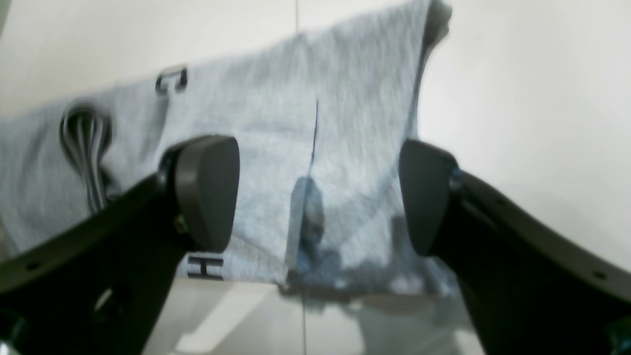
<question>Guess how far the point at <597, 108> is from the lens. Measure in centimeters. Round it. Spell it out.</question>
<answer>Seventeen centimetres</answer>
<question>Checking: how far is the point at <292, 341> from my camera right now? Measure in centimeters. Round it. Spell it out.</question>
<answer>Twenty-two centimetres</answer>
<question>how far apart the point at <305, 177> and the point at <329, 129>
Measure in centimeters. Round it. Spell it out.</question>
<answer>Four centimetres</answer>
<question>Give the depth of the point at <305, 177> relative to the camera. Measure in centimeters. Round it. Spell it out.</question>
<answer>Twenty-two centimetres</answer>
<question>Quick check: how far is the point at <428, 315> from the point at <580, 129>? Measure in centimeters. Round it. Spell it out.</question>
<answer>Sixteen centimetres</answer>
